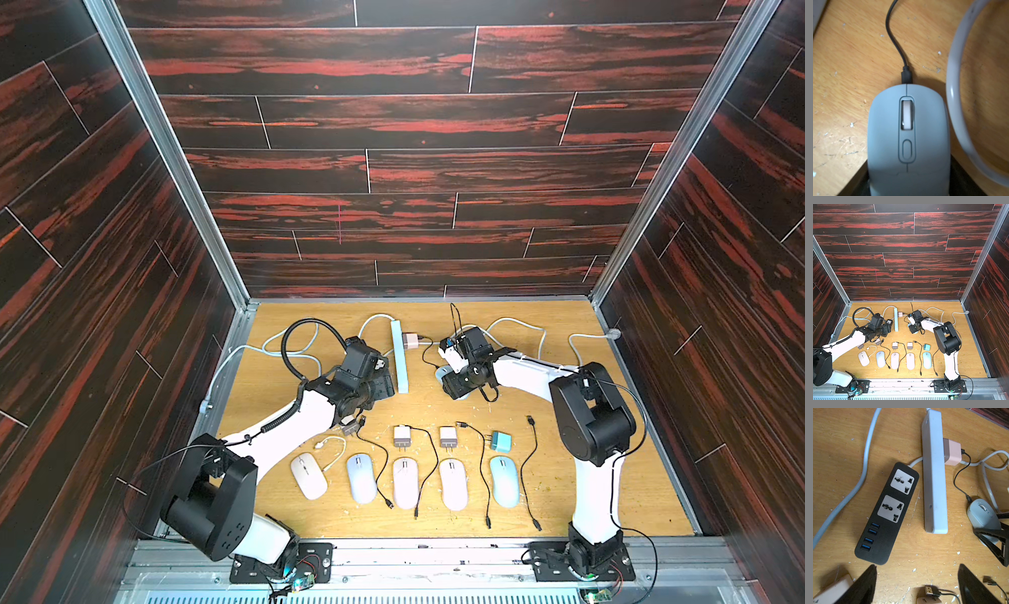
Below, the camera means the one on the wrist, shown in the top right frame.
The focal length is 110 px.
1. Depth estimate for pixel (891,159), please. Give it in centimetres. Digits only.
6.6
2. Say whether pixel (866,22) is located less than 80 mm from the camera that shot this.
Nope.
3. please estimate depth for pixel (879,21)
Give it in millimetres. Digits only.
99
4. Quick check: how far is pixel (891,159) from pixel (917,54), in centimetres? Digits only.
8.1
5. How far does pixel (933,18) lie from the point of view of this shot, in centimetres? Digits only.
9.8
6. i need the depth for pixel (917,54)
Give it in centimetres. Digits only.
9.8
